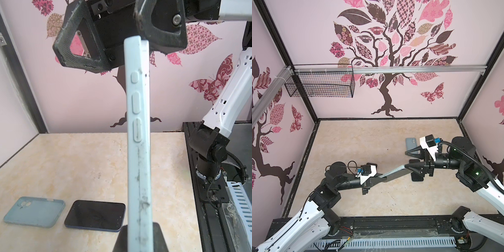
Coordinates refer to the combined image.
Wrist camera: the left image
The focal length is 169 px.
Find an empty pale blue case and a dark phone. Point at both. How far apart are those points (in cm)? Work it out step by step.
Empty pale blue case: at (35, 211), depth ≈ 46.4 cm
Dark phone: at (95, 215), depth ≈ 42.8 cm
Offset across the image ≈ 17.6 cm
Depth offset = 46.4 - 42.8 = 3.6 cm
Straight-line distance = √(offset across the image² + depth offset²) = √(17.6² + 3.6²) = 18.0 cm
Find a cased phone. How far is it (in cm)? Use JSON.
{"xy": [139, 151], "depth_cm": 7.6}
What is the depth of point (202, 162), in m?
0.463
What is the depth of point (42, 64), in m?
0.741
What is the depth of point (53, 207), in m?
0.470
